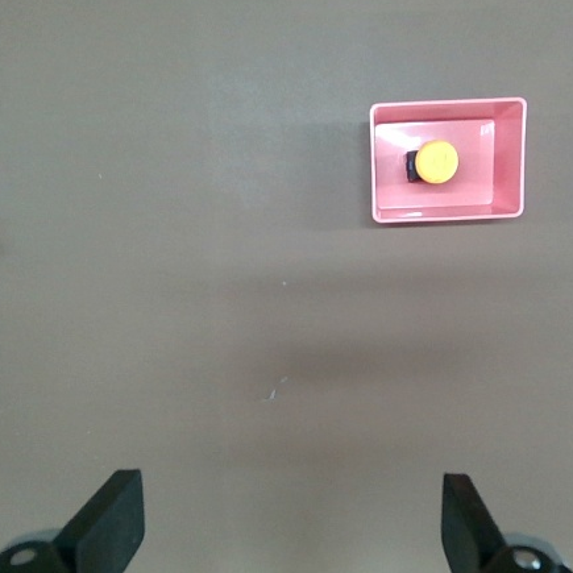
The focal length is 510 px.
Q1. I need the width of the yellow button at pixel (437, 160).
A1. Around 3.9 cm, I'd say.

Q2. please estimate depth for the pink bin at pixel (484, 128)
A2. The depth is 53.3 cm.

